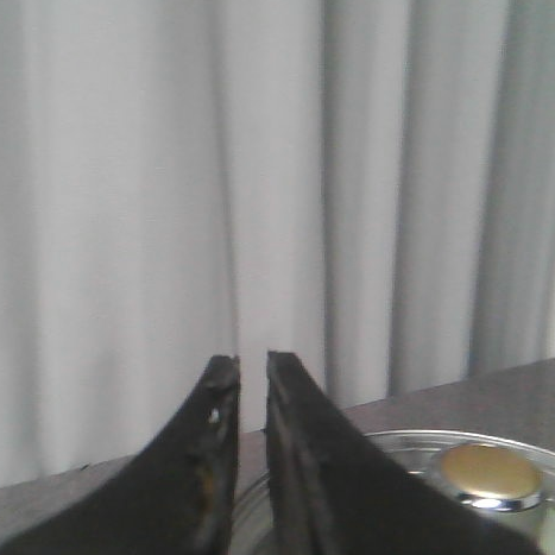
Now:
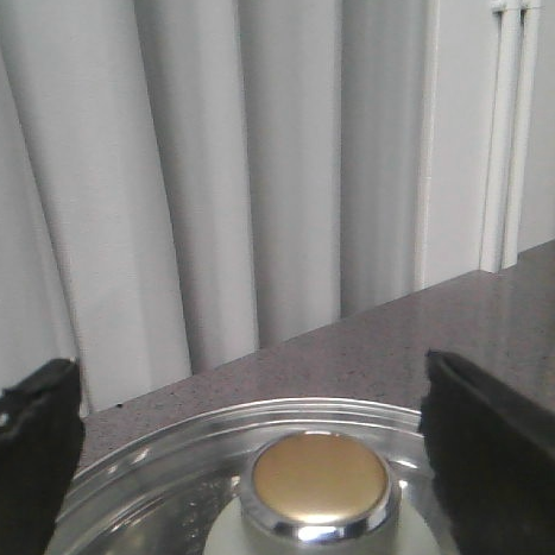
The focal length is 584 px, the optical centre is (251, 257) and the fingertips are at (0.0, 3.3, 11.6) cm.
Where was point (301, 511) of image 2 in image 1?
[476, 489]
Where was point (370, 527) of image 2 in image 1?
[525, 506]
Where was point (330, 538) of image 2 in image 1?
[497, 508]
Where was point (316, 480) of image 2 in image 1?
[489, 473]
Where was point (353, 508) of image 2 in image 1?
[514, 492]
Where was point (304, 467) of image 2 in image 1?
[479, 464]
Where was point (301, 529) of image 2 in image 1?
[476, 500]
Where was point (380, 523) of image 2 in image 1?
[533, 506]
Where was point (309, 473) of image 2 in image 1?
[483, 468]
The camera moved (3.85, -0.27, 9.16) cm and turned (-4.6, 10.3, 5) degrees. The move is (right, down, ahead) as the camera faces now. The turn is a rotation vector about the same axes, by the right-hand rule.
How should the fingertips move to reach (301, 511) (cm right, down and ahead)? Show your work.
Match in image 1: (476, 489)
Lens distortion: small
Corrected for the turn = (476, 489) rotated by (4.6, -10.3, -5) degrees = (374, 412)
Parallax in y = 412 - 511 = -99 px
Pixels from centre = 412 - 257 = 155 px
Depth = (focal length × move down - pixels from centre × move ahead) / parallax = (584 × (-0.27) - 155 × 9.16) / (-99) = (-157.68 - 1419.8) / (-99) = -1577.48 / (-99) = 15.9 cm
Right of the camera = (x - centre x) × depth / focal length = (301 - 251) × 15.9 / 584 = 1.4 cm
Down from the camera = (y - centre y) × depth / focal length = (511 - 257) × 15.9 / 584 = 6.9 cm
From the fingertips = (right, down, depth) - fingertips = (1.4, 6.9, 15.9) - (0.0, 3.3, 11.6) = (1.4, 3.6, 4.3) cm
Between the fingers? no
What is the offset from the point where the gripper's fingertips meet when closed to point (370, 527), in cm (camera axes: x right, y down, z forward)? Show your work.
Match in image 1: (525, 506)
Lens distortion: small
Corrected for the turn = (525, 506) rotated by (4.6, -10.3, -5) degrees = (417, 420)
Parallax in y = 420 - 527 = -107 px
Pixels from centre = 420 - 257 = 163 px
Depth = (focal length × move down - pixels from centre × move ahead) / parallax = (584 × (-0.27) - 163 × 9.16) / (-107) = (-157.68 - 1493.08) / (-107) = -1650.76 / (-107) = 15.4 cm
Right of the camera = (x - centre x) × depth / focal length = (370 - 251) × 15.4 / 584 = 3.1 cm
Down from the camera = (y - centre y) × depth / focal length = (527 - 257) × 15.4 / 584 = 7.1 cm
From the fingertips = (right, down, depth) - fingertips = (3.1, 7.1, 15.4) - (0.0, 3.3, 11.6) = (3.1, 3.8, 3.8) cm
Between the fingers? no
